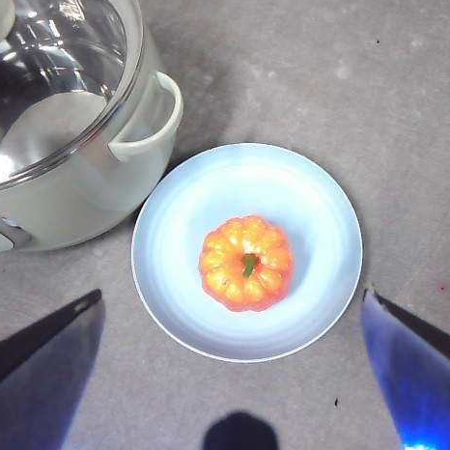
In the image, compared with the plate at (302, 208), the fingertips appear lower.
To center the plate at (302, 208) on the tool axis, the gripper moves 7 cm to the right and 7 cm down.
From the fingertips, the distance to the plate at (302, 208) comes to 28 cm.
